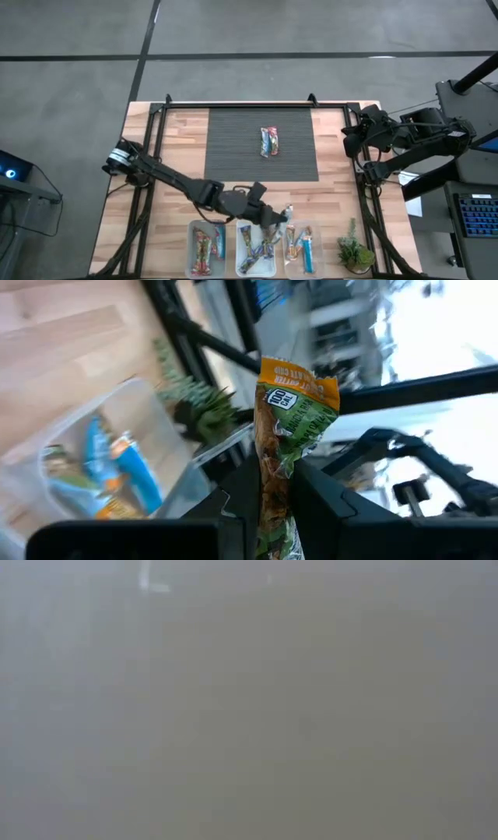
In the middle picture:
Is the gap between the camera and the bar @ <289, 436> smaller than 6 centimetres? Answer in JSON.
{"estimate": false}

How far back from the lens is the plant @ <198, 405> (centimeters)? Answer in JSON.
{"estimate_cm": 39.6}

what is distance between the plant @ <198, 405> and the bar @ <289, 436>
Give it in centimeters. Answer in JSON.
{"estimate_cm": 32.1}

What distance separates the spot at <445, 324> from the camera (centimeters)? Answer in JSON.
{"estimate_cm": 325.4}

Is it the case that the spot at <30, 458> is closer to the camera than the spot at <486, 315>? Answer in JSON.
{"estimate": true}

